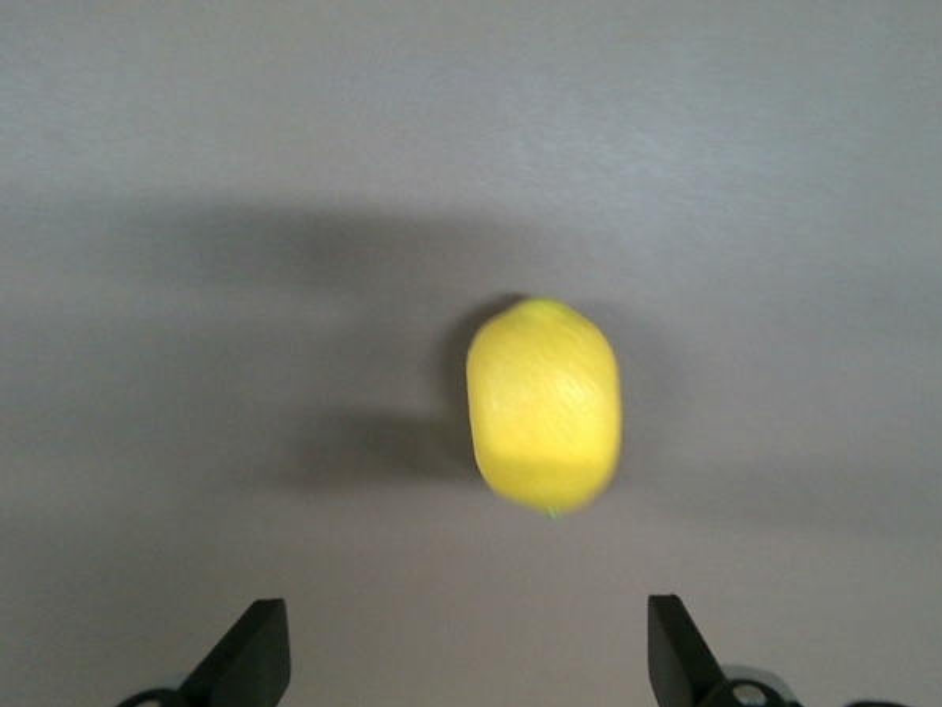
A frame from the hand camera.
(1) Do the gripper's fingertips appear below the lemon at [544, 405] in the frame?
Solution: yes
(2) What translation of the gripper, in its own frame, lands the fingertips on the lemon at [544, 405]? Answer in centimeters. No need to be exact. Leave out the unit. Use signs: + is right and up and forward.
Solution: [2, 5, 5]
